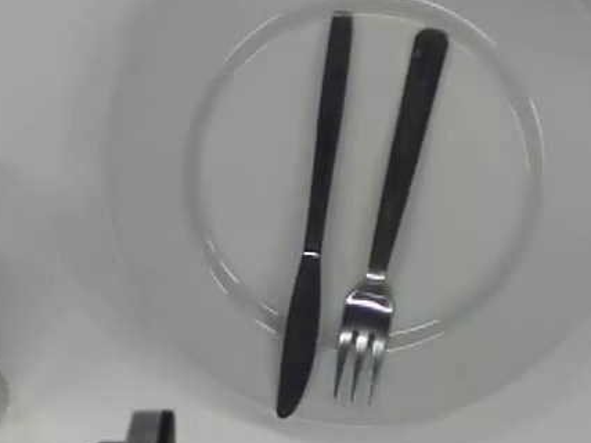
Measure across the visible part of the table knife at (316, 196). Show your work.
Real size: about 20.0 cm
Edge pixels: (292, 411), (337, 14)
Size in pixels = sqrt((337 - 292)^2 + (411 - 14)^2) = 400 px
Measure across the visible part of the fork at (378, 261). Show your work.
Real size: about 19.0 cm
Edge pixels: (350, 402), (425, 30)
Size in pixels = sqrt((425 - 350)^2 + (402 - 30)^2) = 379 px
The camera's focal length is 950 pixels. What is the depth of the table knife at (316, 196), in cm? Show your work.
Distance from the camera = focal length * real size / size in pixels = 950 * 20.0 / 400 = 47.5 cm
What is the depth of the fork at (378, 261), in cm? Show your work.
Distance from the camera = focal length * real size / size in pixels = 950 * 19.0 / 379 = 47.6 cm
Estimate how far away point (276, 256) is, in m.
0.495
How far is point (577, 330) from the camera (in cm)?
49.4
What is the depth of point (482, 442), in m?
0.520
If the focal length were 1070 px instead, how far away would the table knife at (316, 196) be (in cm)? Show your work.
Distance from the camera = focal length * real size / size in pixels = 1070 * 20.0 / 400 = 53.5 cm
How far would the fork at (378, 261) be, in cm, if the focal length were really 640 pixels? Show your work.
Distance from the camera = focal length * real size / size in pixels = 640 * 19.0 / 379 = 32.1 cm
